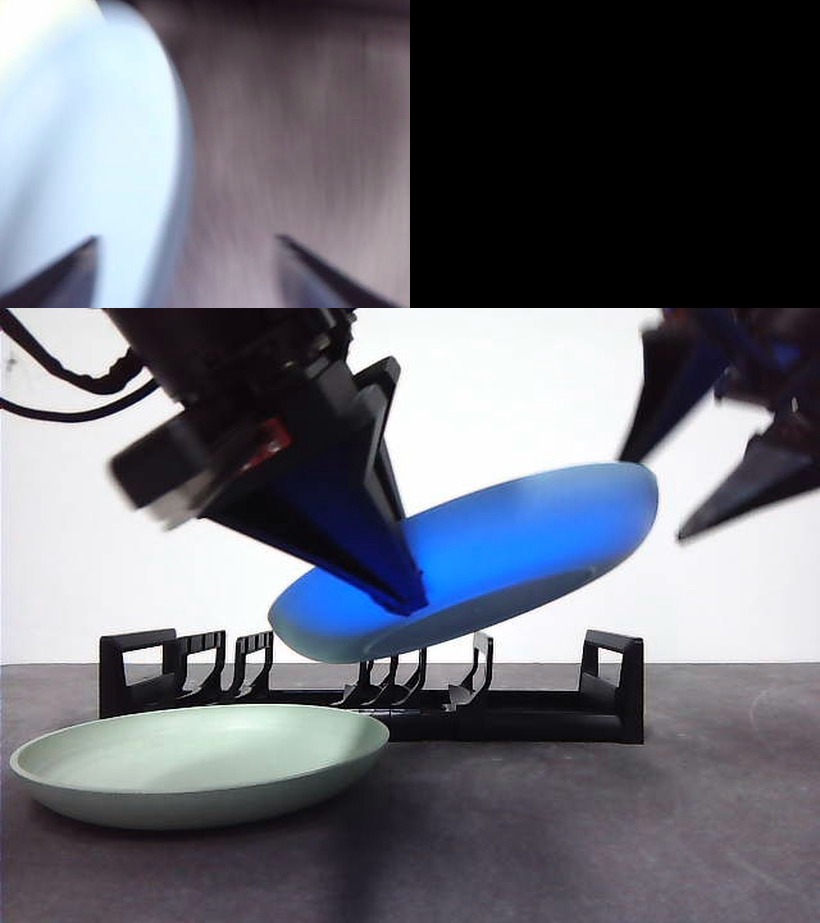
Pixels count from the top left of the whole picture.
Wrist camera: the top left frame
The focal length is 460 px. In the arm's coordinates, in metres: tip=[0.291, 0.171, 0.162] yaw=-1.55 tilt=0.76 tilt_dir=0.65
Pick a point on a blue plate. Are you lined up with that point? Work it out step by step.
Blue plate: at (61, 201)
Spot straight below the gripper: (313, 256)
Error right in the picture ≈ -0.116 m
Error up in the picture ≈ 0.026 m
Picture right, in the arm's axes = (cos(yaw), sin(yaw)) = (cos(-1.55), sin(-1.55)) = (0.021, -1.000)
Picture up, in the arm's axes = (-sin(yaw), cos(yaw)) = (1.000, 0.021)
Move = error right × picture right + error up × picture up = -0.116 × (0.021, -1.000) + 0.026 × (1.000, 0.021) = (0.024, 0.117) m
Target = tip + move = (0.291, 0.171) + (0.024, 0.117) = (0.315, 0.288) m
Length of the move = √(0.024² + 0.117²) = 0.119 m
Lined up (within 0.02 m)? 0.119 ≥ 0.02, so no
